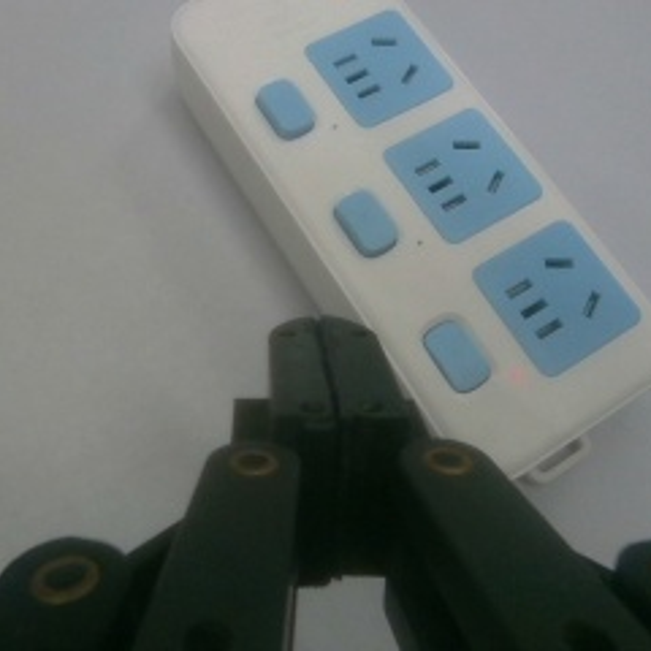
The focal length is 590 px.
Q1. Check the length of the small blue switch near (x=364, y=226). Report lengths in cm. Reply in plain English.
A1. About 1.8 cm, I think.

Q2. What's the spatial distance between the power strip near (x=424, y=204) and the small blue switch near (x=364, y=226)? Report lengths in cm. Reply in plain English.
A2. 1.9 cm

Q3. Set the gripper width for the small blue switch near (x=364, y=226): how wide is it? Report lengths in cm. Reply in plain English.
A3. roughly 1.2 cm

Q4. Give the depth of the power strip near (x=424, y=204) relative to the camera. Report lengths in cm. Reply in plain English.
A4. About 15.8 cm.

